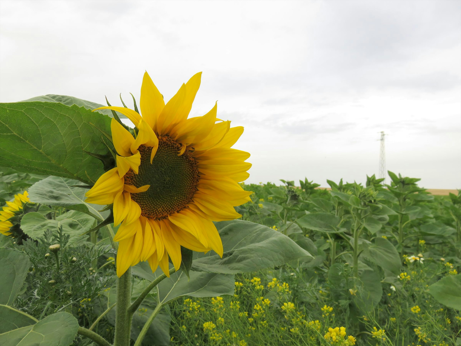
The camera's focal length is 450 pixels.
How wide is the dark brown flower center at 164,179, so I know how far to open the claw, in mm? 81
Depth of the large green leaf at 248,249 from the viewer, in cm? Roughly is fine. 47
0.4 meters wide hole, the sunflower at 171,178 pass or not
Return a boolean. true
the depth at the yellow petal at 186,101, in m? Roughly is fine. 0.44
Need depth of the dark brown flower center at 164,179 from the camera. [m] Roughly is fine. 0.46
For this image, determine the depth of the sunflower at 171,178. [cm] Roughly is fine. 47
